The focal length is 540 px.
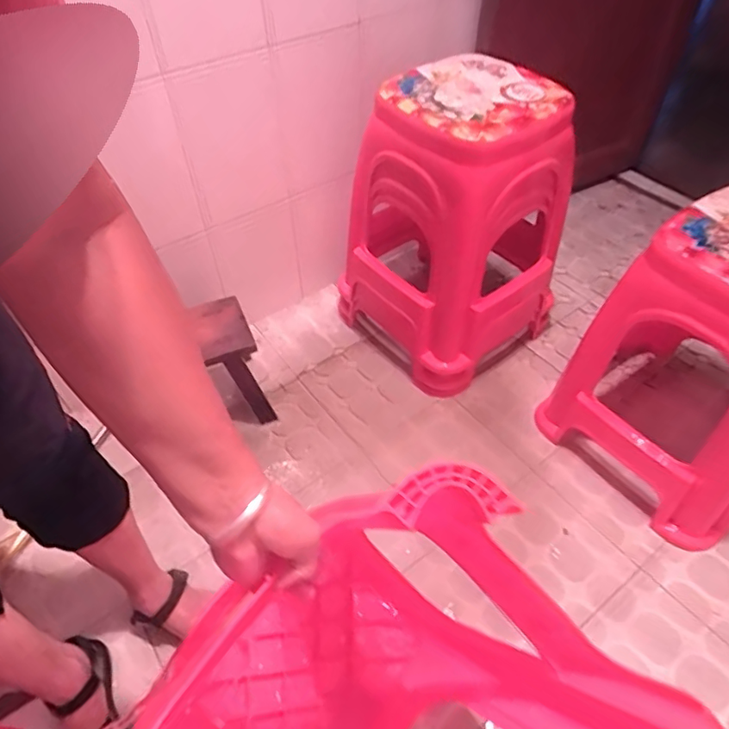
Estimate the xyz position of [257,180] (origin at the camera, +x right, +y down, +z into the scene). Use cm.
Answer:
(-23.4, -40.2, 117.9)

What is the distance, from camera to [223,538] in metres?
0.387

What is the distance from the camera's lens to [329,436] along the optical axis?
44.90 inches

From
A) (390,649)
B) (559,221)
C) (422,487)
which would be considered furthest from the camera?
(559,221)

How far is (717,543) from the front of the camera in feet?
3.019

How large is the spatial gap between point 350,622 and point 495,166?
71.1 centimetres

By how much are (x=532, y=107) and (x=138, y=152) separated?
70.4 centimetres

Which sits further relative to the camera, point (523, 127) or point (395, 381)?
point (395, 381)

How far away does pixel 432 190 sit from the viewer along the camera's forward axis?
88.6 centimetres

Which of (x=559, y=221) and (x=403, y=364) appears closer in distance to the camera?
(x=559, y=221)

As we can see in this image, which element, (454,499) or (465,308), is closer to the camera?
(454,499)

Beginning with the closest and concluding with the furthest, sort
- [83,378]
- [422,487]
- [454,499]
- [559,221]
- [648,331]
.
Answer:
[83,378], [422,487], [454,499], [559,221], [648,331]

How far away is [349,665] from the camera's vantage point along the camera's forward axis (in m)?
0.793

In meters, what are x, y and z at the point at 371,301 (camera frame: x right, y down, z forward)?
(0.016, -0.138, 1.178)

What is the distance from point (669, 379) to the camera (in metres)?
1.257

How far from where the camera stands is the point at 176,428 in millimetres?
356

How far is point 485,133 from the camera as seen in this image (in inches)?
31.51

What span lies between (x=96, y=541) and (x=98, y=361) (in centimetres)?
51.2

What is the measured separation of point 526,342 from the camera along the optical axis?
4.210 ft

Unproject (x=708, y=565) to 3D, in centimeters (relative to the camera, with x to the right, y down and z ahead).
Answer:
(58.6, 34.3, 91.8)

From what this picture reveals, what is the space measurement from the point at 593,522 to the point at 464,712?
0.400 metres

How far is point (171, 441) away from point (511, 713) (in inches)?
20.67

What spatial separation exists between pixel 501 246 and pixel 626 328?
0.511 metres
